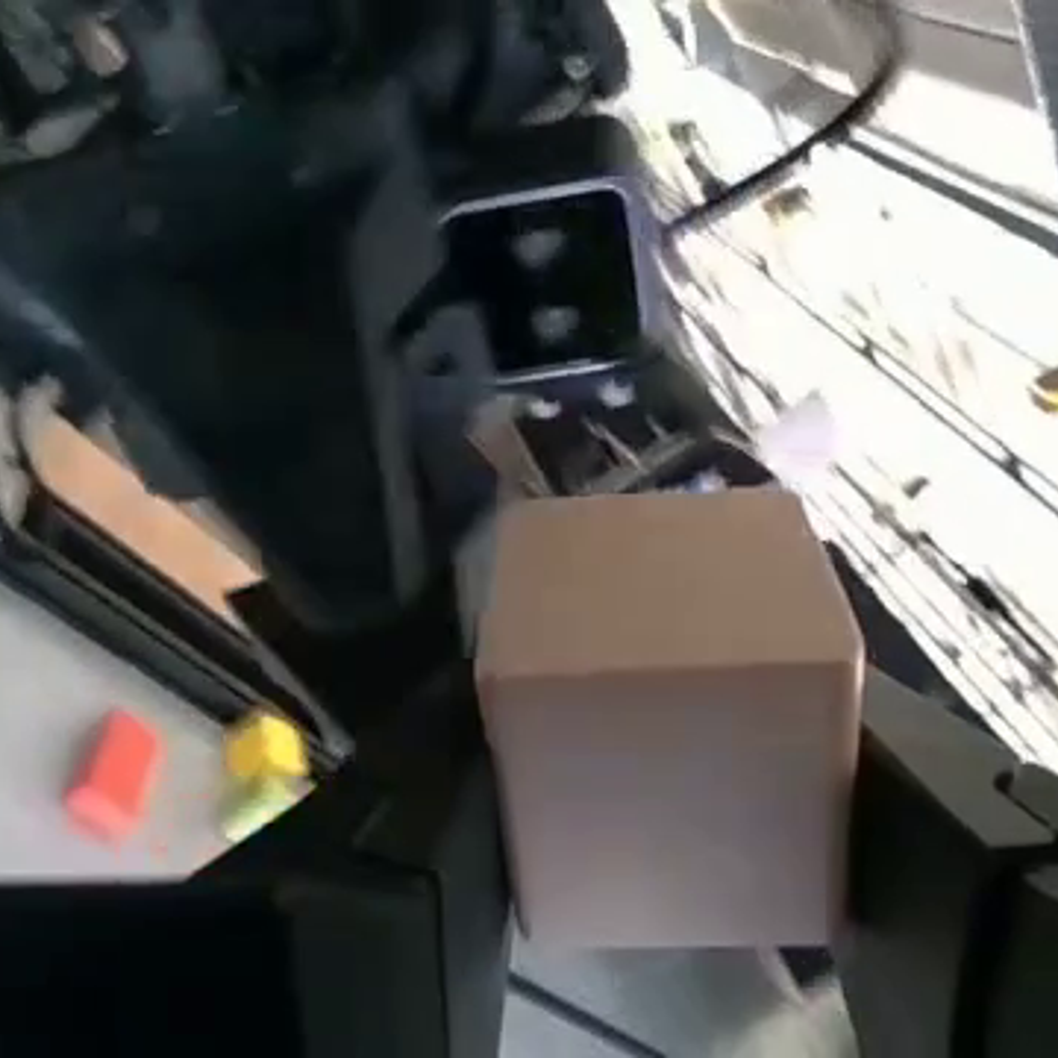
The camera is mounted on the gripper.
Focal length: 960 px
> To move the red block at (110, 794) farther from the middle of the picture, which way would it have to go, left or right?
left
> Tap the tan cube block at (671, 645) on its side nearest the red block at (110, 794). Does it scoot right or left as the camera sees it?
right
